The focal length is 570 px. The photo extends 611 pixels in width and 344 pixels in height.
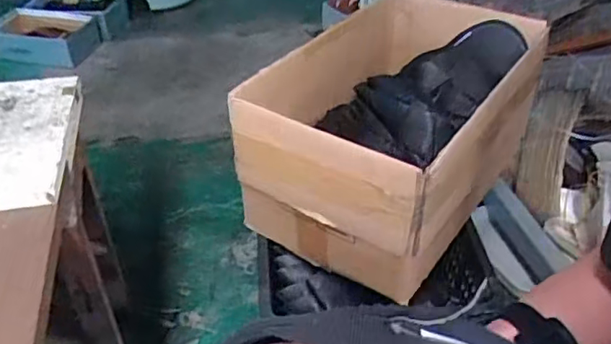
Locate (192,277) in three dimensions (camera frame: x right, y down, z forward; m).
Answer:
(-0.244, 0.229, 1.251)

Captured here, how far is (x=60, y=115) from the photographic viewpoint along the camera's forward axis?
0.833 metres

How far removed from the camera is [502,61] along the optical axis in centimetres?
101.4

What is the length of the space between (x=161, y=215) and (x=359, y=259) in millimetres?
753

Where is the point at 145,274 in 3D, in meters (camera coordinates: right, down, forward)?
(-0.343, 0.220, 1.239)

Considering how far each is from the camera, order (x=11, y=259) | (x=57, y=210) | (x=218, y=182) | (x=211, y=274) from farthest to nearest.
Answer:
(x=218, y=182) → (x=211, y=274) → (x=57, y=210) → (x=11, y=259)

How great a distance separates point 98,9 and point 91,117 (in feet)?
2.904

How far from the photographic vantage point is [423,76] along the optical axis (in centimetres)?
105.9

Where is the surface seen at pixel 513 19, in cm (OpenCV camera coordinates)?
(37.5, -27.4, 101.8)

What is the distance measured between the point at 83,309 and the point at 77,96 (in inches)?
12.71

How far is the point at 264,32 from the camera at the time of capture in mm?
2506

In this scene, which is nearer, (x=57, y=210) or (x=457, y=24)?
(x=57, y=210)

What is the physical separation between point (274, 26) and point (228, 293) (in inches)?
62.88

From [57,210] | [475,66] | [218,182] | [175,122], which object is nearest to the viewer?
[57,210]

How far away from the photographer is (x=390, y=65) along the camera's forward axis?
1.134 meters

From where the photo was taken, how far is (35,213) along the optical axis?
2.267ft

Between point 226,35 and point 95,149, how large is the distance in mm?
1029

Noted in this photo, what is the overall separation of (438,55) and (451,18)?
7.2cm

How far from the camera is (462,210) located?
864 mm

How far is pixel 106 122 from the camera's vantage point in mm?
1748

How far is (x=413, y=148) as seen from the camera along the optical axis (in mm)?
784

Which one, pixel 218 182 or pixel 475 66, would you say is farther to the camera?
pixel 218 182
